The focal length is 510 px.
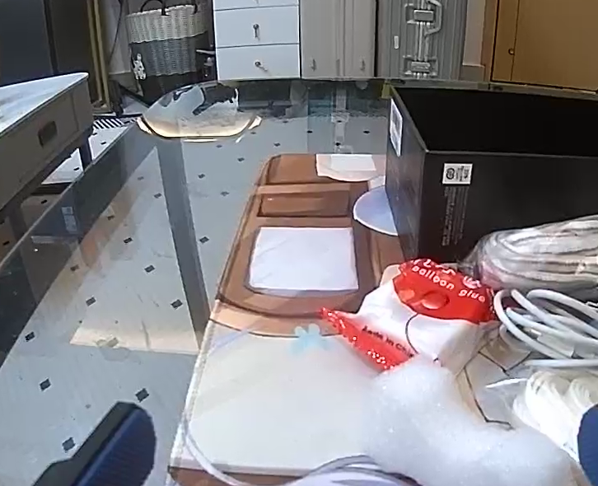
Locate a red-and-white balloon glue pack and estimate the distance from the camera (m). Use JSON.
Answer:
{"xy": [422, 314], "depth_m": 0.200}

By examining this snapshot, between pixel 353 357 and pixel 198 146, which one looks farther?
pixel 198 146

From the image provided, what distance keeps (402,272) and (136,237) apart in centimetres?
18.2

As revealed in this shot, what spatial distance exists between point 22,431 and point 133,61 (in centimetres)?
226.6

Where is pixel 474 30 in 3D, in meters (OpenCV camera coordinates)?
(0.839, -1.061, 2.236)

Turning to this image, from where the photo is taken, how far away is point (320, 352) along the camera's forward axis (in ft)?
0.71

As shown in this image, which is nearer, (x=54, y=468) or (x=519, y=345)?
(x=54, y=468)

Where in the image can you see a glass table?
[67, 306]

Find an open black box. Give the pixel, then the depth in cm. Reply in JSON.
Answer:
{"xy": [545, 174], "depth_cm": 21.3}

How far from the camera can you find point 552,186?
0.708ft

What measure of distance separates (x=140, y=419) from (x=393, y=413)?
8.1cm

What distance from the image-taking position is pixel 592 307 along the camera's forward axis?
0.16 meters

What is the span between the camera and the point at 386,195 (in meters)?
0.34

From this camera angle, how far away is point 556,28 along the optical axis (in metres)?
2.16

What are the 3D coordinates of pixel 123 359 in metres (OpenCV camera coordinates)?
(-0.083, 0.053, 0.221)

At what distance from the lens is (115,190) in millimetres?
386

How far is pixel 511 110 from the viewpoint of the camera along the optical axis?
0.31m

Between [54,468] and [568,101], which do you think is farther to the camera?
[568,101]

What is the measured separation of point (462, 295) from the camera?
0.21m

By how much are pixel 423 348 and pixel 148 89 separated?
2236mm
